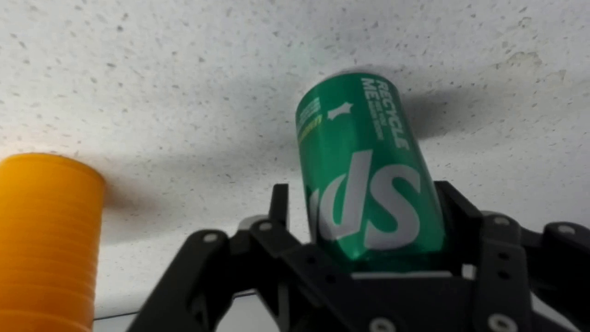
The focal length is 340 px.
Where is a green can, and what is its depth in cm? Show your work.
Position in the image: (359, 124)
Opposite edges: (303, 183), (426, 166)
Apparent size = √((426 − 303)² + (183 − 166)²) = 124 px
Physical size ≈ 5.3 cm
Depth = focal length × physical size ÷ apparent size = 340 × 5.3 ÷ 124 = 14.5 cm
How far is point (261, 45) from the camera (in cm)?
15.0
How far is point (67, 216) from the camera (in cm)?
17.6
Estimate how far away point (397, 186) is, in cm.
12.9
